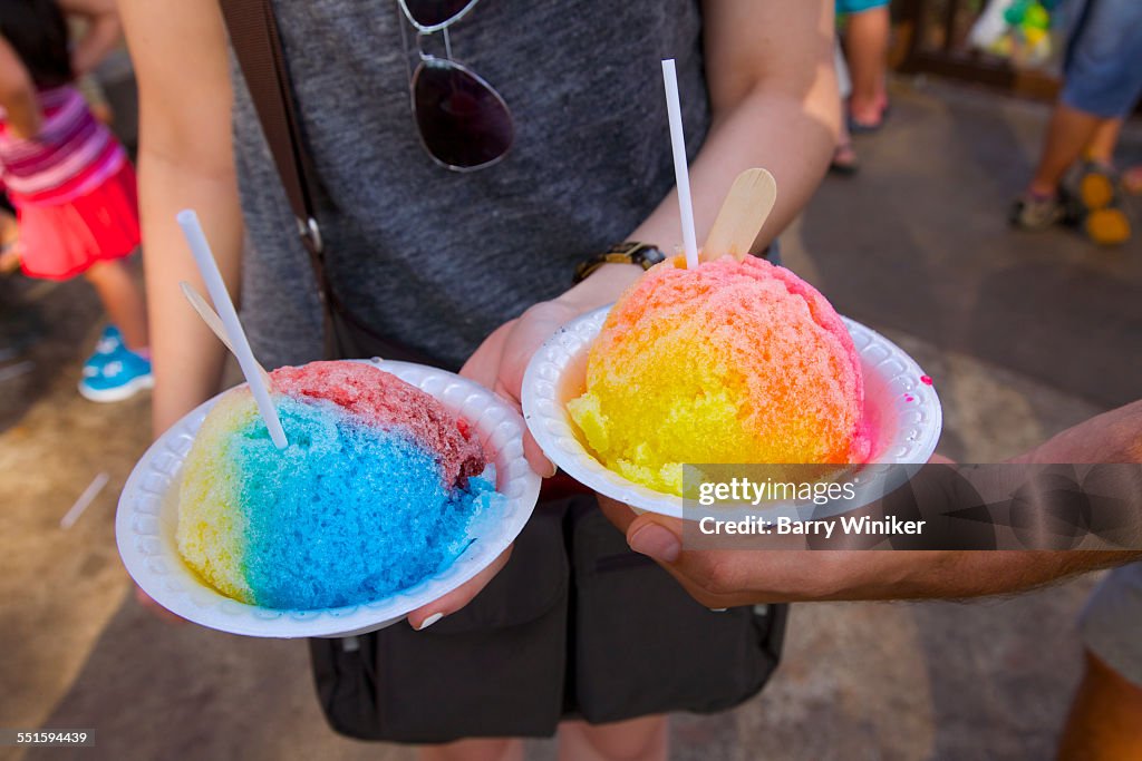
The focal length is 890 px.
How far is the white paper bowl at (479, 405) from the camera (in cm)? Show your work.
Edges: (116, 549), (533, 471)
Actual size ≈ 15.9 cm
Size in pixels = √((533 - 116)² + (549 - 471)²) = 424 px
Distance from the camera = focal length · actual size / size in pixels = 890 · 15.9 / 424 = 33.4 cm
